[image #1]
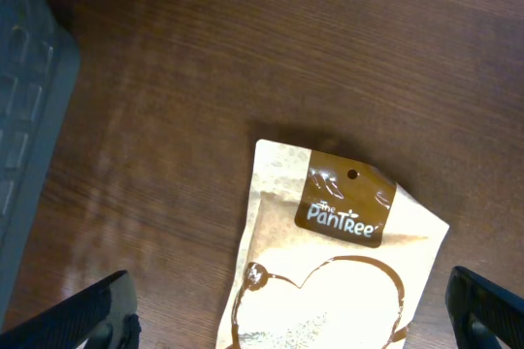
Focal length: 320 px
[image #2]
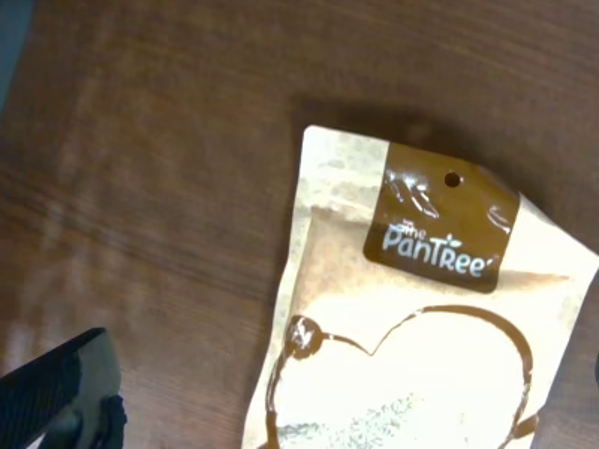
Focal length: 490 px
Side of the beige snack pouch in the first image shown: right.
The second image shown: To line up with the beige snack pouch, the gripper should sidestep right.
